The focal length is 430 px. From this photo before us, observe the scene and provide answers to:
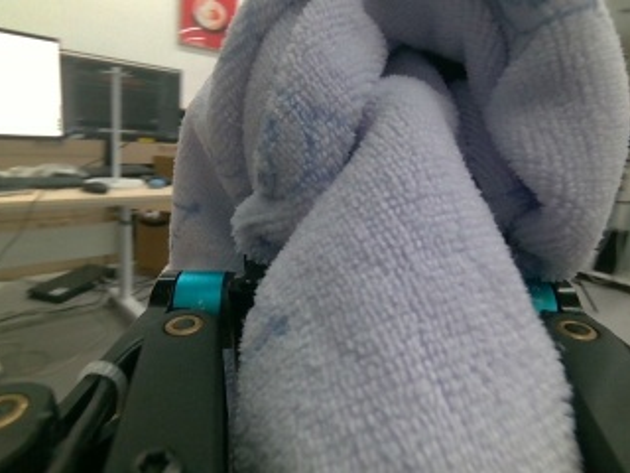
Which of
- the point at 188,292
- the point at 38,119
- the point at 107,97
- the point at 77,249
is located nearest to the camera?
the point at 188,292

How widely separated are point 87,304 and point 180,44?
5.350ft

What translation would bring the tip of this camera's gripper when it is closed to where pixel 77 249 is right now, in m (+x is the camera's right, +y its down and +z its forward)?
(-1.049, 0.049, 1.742)

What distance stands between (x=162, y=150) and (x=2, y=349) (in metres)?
1.396

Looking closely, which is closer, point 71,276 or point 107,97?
point 107,97

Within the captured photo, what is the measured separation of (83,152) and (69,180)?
45.9 cm

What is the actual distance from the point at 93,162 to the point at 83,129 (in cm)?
32.9

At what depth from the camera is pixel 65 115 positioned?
1.599m

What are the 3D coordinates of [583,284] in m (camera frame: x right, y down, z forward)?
(1.873, 0.337, 2.978)

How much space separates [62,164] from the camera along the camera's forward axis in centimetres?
175.9

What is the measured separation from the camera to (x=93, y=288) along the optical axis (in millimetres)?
2147

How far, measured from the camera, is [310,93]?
6.8 centimetres

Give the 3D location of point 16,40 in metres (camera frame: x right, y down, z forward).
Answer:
(-1.015, -0.667, 1.434)

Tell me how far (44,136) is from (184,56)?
132.7 cm

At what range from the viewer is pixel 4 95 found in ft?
4.781

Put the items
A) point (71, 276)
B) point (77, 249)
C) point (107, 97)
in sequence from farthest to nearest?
point (71, 276)
point (77, 249)
point (107, 97)

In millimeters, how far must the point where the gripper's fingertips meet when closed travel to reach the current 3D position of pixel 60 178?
1726

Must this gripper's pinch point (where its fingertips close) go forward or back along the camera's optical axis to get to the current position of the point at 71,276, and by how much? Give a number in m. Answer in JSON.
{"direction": "forward", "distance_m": 2.101}

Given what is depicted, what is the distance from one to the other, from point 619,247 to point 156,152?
3.202 m

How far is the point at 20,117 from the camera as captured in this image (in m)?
1.505

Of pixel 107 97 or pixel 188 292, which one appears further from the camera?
pixel 107 97

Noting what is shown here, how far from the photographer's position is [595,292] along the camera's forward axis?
2.860 meters

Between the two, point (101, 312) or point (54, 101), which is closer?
point (54, 101)

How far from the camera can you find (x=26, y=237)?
1.709 meters

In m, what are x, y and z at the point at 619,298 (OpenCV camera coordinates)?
(1.993, 0.407, 2.796)

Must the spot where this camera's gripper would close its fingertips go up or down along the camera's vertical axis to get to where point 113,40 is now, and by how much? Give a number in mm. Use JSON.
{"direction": "up", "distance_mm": 1098}

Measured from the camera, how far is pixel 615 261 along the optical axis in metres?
3.045
